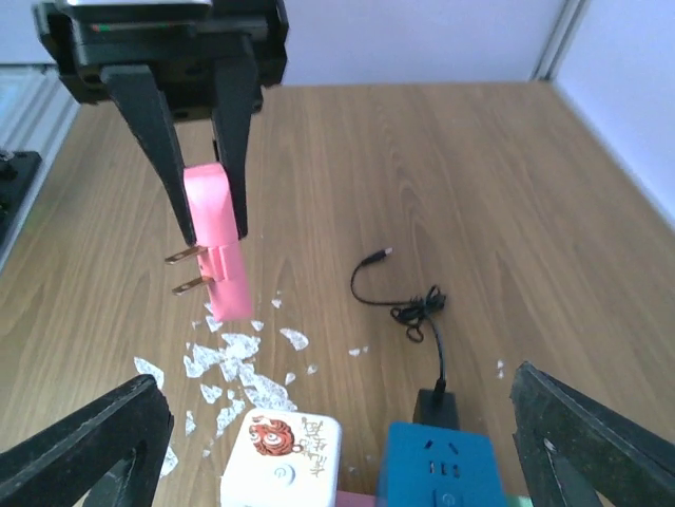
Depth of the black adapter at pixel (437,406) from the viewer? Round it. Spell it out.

twenty-eight centimetres

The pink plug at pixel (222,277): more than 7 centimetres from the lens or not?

yes

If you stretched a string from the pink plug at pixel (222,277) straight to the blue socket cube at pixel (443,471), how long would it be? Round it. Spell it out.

fifteen centimetres

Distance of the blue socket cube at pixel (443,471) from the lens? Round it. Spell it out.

twenty-two centimetres

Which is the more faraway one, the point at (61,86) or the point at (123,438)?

the point at (61,86)

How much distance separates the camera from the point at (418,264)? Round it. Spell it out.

forty-one centimetres

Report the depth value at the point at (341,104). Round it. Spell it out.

fifty-nine centimetres

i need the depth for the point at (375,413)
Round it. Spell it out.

thirty-two centimetres

